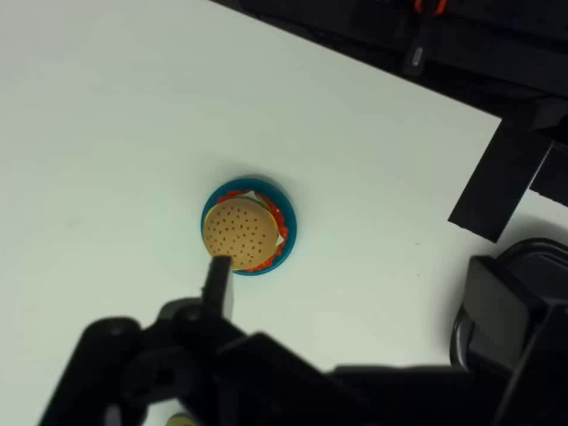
Is the spot at pixel (193, 71) nearer than 26 cm to the camera or not?
A. Yes B. No
B. No
Would you say the spot at pixel (60, 250) sits under 20 cm away from the camera?
A. No B. Yes
A. No
Estimate the camera's range to the spot at pixel (33, 59).
A. 45.3 cm B. 24.2 cm
A. 45.3 cm
What's the distance to the spot at pixel (479, 338) from the camera position?
A. 19.2 cm B. 42.2 cm C. 8.7 cm
B. 42.2 cm
Please give distance of the spot at pixel (479, 338) from the spot at pixel (348, 346).
A. 26.2 cm B. 2.8 cm C. 6.0 cm D. 12.5 cm
D. 12.5 cm
Between the spot at pixel (60, 250) and the spot at pixel (419, 111), how far is it?
A. 40.7 cm B. 73.3 cm C. 132.0 cm
A. 40.7 cm
Where along the depth axis is the spot at pixel (348, 346), counting from the camera?
A. 45.4 cm B. 28.9 cm C. 71.3 cm
A. 45.4 cm
How far is the spot at pixel (419, 111) from where the picture was taken?
A. 159.4 cm B. 42.0 cm C. 21.6 cm D. 81.8 cm
B. 42.0 cm
